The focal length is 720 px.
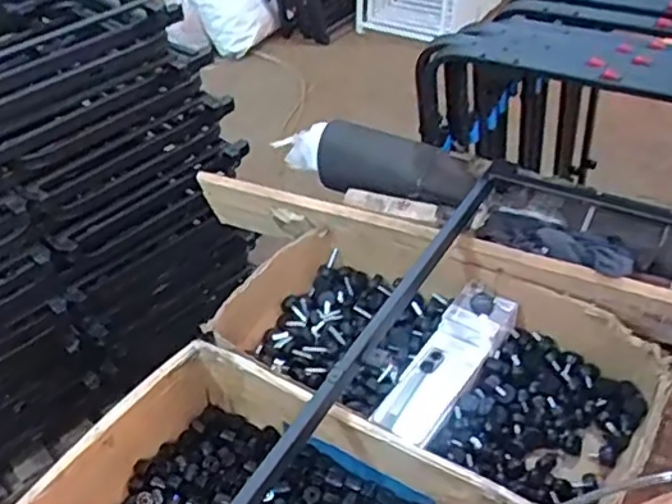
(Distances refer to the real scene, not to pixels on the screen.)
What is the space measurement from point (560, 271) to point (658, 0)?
494 mm

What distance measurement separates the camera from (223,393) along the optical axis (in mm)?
998

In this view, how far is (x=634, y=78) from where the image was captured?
968 millimetres

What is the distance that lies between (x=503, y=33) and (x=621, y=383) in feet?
1.778

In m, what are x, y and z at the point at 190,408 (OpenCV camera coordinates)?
(-0.201, 0.216, 0.982)

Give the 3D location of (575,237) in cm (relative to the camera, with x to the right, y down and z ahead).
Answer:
(34.0, -2.1, 103.6)

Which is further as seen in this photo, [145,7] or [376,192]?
[145,7]

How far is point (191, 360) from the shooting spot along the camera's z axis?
3.086ft

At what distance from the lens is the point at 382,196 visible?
49.28 inches

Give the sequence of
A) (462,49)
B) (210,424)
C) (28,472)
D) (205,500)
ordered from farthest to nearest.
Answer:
(28,472) > (462,49) > (210,424) > (205,500)

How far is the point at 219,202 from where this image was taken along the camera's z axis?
1327 millimetres

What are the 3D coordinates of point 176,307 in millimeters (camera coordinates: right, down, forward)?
(-416, 145, 1862)

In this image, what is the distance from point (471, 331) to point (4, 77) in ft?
4.840

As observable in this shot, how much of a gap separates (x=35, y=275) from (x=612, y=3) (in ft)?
3.948

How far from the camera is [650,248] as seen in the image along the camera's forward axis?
100.6cm

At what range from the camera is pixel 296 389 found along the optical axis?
2.902ft

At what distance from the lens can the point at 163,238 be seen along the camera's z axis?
209.2 cm

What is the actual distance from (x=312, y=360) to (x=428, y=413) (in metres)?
0.215

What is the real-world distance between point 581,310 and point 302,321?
0.423m

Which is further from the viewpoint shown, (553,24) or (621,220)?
(553,24)

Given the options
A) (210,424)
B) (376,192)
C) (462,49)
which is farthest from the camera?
(376,192)

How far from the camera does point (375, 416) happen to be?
37.49 inches
